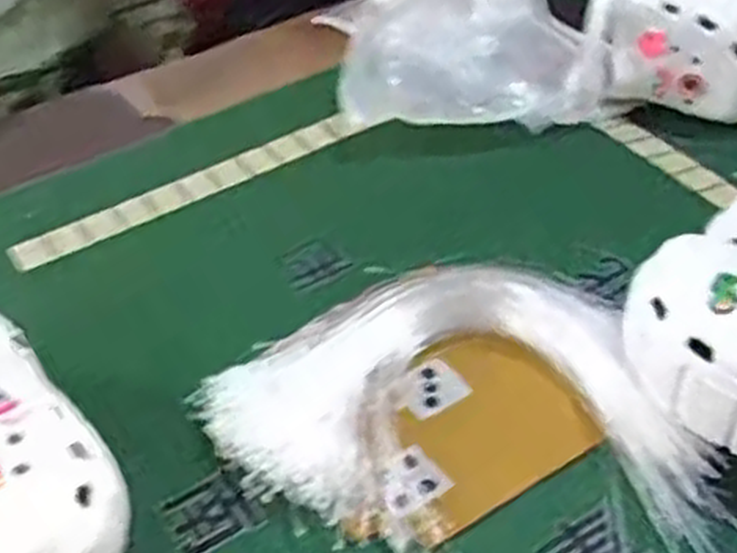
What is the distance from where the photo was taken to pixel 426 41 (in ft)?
3.042

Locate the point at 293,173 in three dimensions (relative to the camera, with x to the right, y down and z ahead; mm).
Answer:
(-68, -94, 874)

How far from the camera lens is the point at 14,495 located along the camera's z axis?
21.64 inches

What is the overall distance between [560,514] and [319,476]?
15.2 cm

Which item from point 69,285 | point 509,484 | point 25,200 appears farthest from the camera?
point 25,200

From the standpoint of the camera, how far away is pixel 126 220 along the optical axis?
0.855 meters

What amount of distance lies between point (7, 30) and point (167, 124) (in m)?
0.431

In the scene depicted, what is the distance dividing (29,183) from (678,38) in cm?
61.1

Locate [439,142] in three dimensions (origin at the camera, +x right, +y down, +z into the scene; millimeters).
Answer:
(65, -122, 858)

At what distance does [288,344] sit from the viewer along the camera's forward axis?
0.682 meters

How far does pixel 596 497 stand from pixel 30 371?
37.3 centimetres

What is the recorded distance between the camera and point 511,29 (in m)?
0.942

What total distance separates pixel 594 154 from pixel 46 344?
0.484m

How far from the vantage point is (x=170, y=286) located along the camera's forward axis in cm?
82.1

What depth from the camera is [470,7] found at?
96.0 centimetres

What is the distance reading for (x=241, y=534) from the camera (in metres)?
0.594

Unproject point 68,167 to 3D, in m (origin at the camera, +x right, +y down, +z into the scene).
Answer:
(-0.286, -0.104, 0.934)

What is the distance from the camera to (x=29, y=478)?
558 millimetres

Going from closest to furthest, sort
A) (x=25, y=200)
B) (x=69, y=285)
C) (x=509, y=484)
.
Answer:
1. (x=509, y=484)
2. (x=69, y=285)
3. (x=25, y=200)

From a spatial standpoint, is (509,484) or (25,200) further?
(25,200)

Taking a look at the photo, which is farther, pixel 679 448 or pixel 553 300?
pixel 553 300

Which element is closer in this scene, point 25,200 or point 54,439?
point 54,439

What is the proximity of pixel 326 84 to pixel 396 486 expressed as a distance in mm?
482
